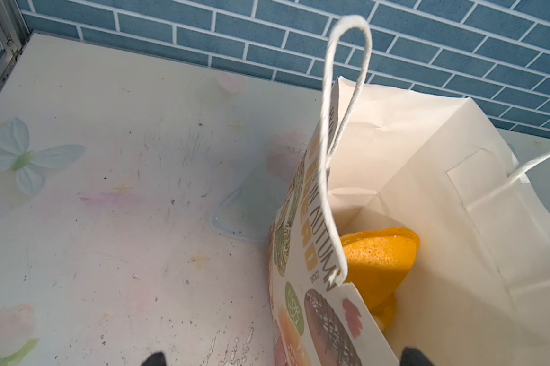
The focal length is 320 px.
[request] Tell me how far the end effector's fingertips are from the bag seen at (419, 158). (in cm) Return JSON.
[reply] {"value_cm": 23.8}
